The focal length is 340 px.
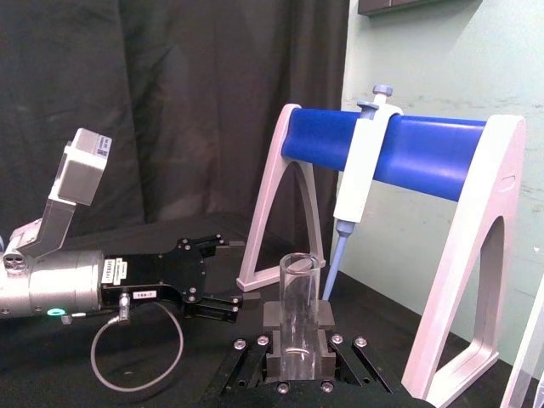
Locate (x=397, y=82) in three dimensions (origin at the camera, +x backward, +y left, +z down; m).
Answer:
(-0.757, -0.287, -0.279)

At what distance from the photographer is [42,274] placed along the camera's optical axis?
283 mm

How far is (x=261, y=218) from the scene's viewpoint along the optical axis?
1.621 ft

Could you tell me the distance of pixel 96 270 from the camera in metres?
0.303

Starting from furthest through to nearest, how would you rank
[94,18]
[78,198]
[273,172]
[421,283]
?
[421,283] → [94,18] → [273,172] → [78,198]

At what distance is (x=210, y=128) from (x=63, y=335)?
0.517m

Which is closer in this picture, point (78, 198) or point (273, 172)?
point (78, 198)

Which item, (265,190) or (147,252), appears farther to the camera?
(147,252)

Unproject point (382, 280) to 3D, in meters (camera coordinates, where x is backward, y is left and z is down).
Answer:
(-0.883, -0.295, 0.202)

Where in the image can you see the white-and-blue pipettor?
(357, 182)

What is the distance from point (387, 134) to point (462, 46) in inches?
17.90

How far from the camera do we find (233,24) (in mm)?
727

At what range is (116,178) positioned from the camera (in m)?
0.685

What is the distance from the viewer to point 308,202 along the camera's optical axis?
1.783ft

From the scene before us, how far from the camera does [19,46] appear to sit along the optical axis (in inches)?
21.08

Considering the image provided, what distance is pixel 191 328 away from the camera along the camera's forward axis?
1.393ft

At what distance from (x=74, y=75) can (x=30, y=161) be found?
17.3 cm

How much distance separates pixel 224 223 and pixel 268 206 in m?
0.305
